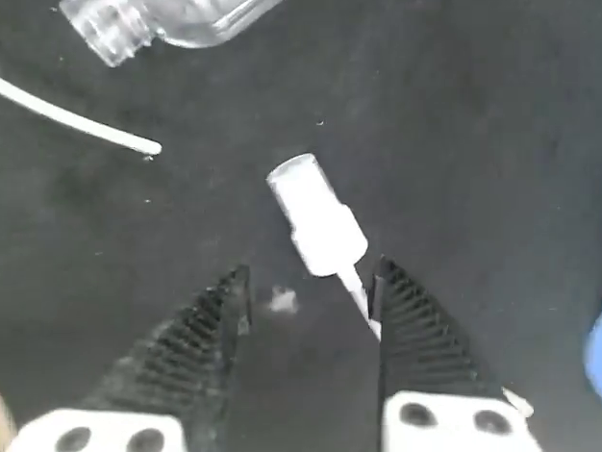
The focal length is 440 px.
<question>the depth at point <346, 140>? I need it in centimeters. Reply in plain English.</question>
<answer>Point <346, 140> appears at a camera distance of 16.6 cm.</answer>
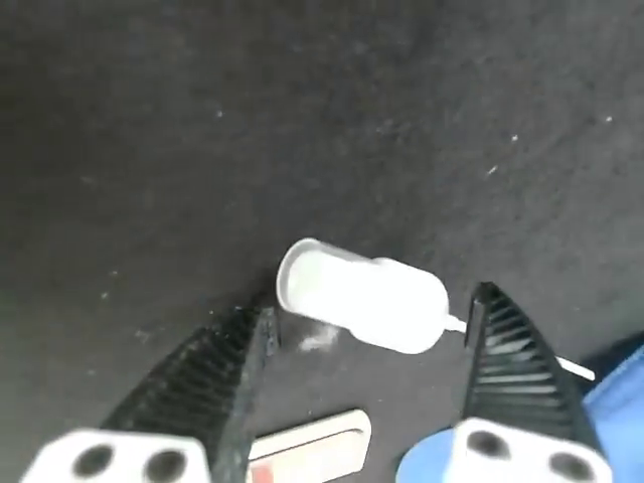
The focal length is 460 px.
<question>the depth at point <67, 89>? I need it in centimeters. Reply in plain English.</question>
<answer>Point <67, 89> appears at a camera distance of 6.7 cm.</answer>
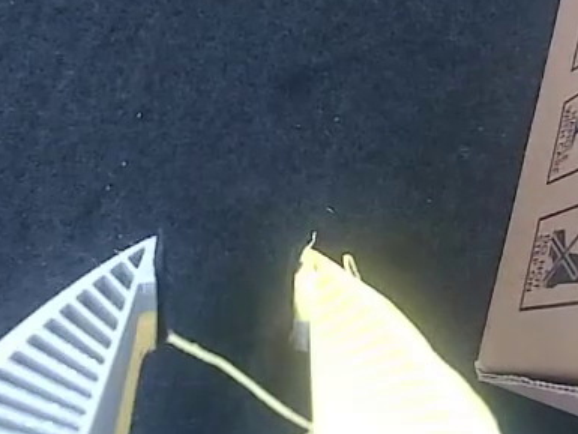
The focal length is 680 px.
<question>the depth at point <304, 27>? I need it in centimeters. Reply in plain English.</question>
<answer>Point <304, 27> appears at a camera distance of 18.3 cm.</answer>
